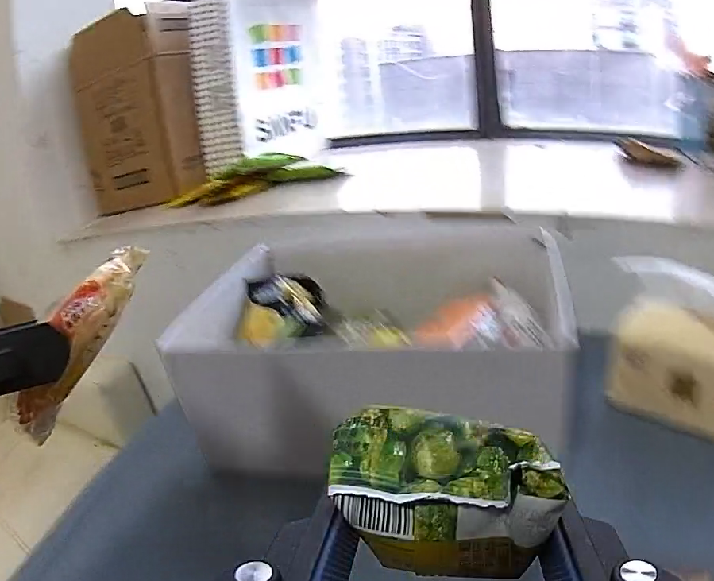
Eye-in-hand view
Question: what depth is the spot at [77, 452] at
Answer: Roughly 85.9cm.

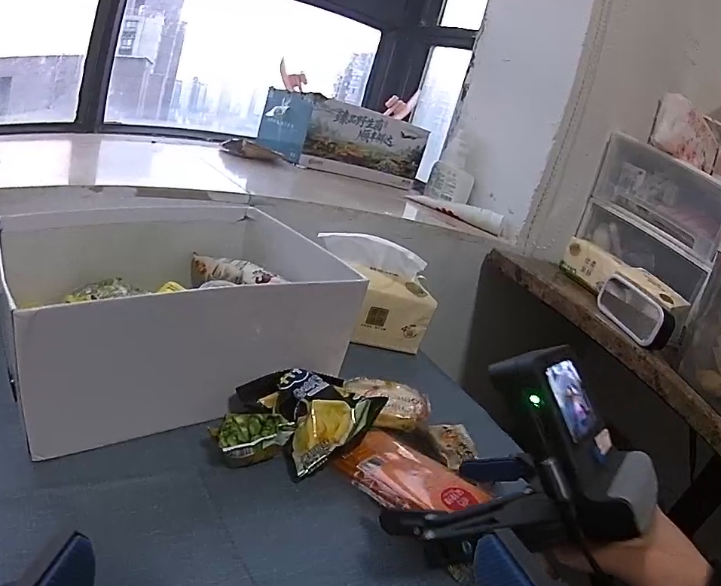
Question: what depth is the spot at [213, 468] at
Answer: Roughly 30.4cm.

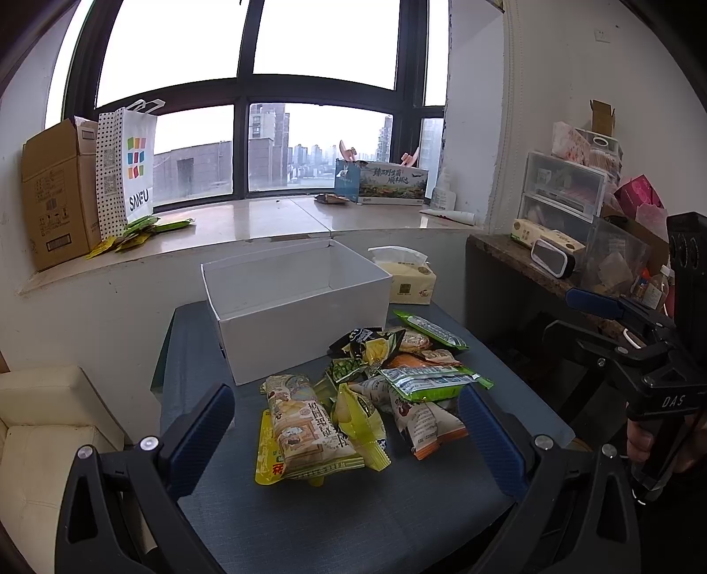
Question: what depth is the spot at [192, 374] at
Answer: Roughly 37.9cm.

